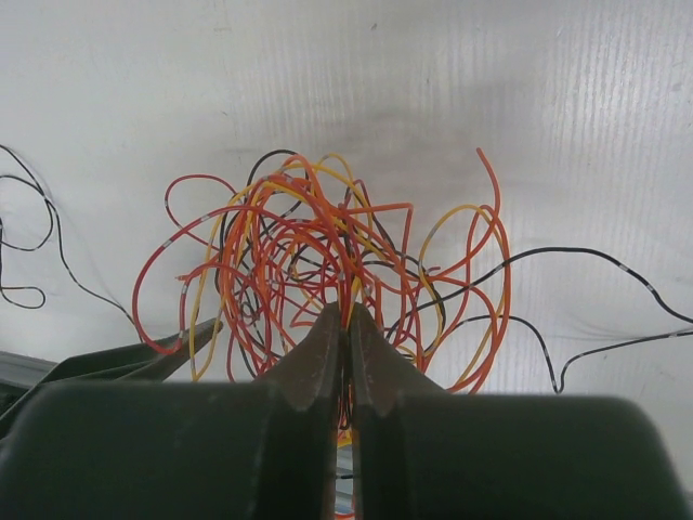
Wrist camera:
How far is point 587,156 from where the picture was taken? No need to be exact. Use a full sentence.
In this image, the depth of point 587,156 is roughly 20 cm.
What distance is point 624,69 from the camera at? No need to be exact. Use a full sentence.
Point 624,69 has a depth from the camera of 18 cm.
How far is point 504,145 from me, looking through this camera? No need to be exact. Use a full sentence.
The range from the camera to point 504,145 is 21 cm.
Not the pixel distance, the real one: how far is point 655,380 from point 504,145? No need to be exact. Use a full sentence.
As the crow flies, point 655,380 to point 504,145 is 16 cm.
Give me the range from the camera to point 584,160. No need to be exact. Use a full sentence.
The camera sees point 584,160 at a depth of 20 cm.
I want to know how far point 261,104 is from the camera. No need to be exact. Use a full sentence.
Point 261,104 sits 24 cm from the camera.
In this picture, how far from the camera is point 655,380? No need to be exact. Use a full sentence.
From the lens, point 655,380 is about 23 cm away.
